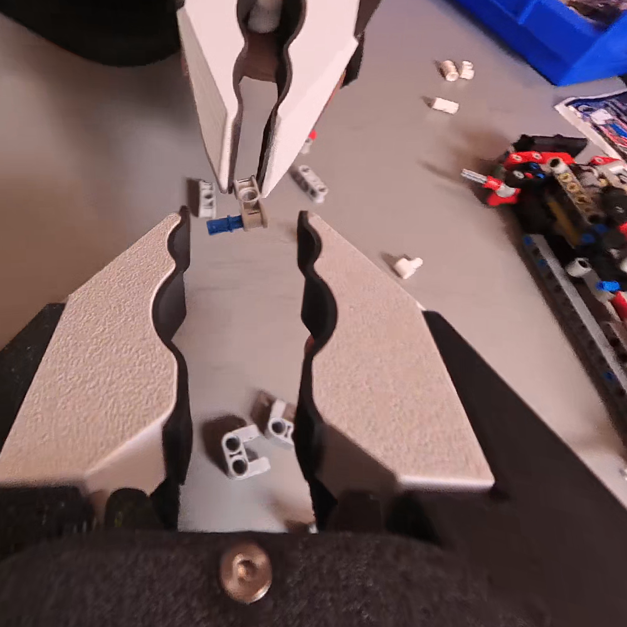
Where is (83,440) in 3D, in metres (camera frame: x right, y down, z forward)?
(-0.035, 0.019, 0.066)

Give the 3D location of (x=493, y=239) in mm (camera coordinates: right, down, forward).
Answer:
(102, -47, 279)

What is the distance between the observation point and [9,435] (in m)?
0.064

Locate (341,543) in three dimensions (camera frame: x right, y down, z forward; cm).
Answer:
(0.2, 2.6, 5.7)

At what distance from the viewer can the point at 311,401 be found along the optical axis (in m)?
0.077

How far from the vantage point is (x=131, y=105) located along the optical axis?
238 millimetres

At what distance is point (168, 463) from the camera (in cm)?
7.4

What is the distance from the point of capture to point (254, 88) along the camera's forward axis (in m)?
0.280

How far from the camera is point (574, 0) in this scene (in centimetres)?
40.4

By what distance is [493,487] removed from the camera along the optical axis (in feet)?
0.231

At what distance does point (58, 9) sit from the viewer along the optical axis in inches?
9.11

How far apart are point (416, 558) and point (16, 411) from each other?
0.198 feet

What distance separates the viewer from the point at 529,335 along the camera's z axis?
0.252 m
